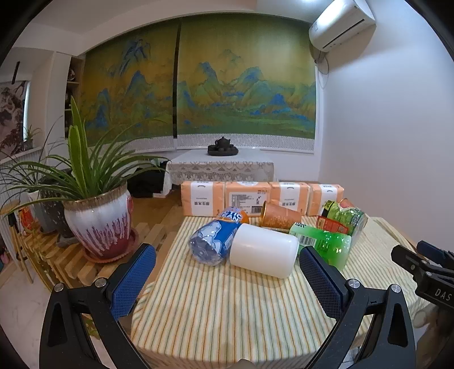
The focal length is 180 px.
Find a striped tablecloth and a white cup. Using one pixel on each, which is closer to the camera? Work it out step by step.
Striped tablecloth: at (227, 306), depth ≈ 20.6 cm
White cup: at (262, 249), depth ≈ 24.2 cm
Depths: 20.6 < 24.2
Closer: striped tablecloth
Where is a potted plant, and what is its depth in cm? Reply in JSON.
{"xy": [99, 224], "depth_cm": 24.1}
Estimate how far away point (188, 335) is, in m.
0.159
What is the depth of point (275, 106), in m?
1.555
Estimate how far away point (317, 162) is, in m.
1.736
